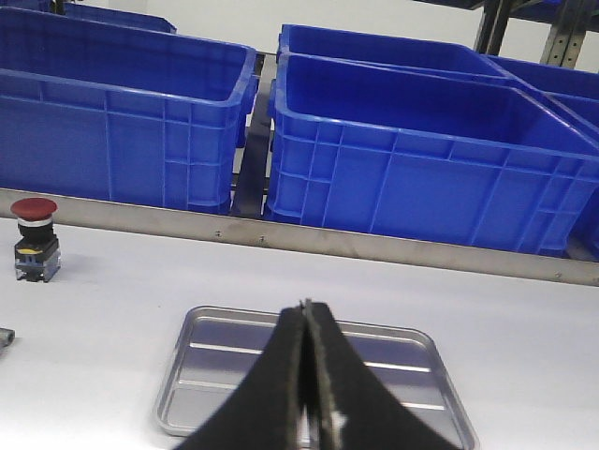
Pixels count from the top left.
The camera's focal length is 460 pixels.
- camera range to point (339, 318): 47.6 centimetres.
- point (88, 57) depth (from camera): 78.1 centimetres.
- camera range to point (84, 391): 34.4 centimetres.
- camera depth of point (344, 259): 59.6 centimetres.
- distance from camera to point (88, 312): 42.6 centimetres.
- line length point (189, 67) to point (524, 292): 62.1 centimetres.
